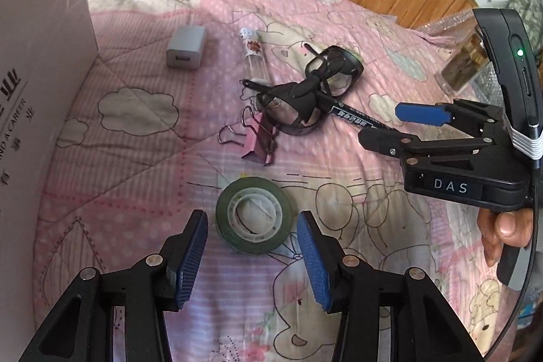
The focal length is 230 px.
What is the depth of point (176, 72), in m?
0.183
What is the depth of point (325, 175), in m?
0.169
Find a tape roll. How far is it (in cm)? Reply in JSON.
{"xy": [256, 194], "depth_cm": 15.0}
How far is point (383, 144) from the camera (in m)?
0.150
